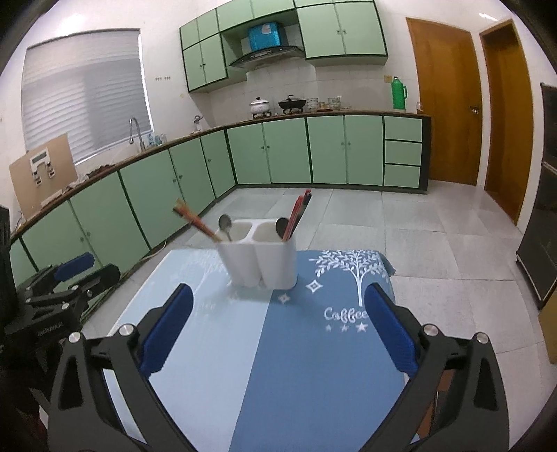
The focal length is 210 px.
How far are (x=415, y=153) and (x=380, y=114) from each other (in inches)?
18.77

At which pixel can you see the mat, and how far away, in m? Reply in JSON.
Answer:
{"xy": [296, 347], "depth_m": 0.295}

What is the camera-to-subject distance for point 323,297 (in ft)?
1.235

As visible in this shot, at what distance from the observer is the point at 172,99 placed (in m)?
1.977

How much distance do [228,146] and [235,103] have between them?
2.517 ft

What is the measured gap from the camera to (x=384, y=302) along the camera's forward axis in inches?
3.62

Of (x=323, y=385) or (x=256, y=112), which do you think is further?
(x=256, y=112)

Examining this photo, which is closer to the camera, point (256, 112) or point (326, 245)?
point (326, 245)

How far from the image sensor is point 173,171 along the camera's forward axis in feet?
5.193

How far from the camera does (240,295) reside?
411 mm

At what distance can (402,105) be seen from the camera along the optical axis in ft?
4.751

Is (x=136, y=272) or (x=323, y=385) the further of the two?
(x=136, y=272)

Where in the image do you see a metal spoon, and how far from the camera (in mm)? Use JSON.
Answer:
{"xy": [225, 224], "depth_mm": 415}

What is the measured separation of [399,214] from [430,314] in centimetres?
95.8

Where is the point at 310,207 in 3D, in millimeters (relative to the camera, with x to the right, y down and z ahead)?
(267, -166, 1823)

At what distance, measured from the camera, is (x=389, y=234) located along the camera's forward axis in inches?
52.02

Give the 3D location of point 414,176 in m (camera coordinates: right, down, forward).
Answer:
(1.288, -0.475, 1.693)

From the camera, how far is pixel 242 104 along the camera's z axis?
2.460 meters

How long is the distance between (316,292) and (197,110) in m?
2.846

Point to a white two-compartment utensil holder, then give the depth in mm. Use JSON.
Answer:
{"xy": [259, 260], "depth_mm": 378}
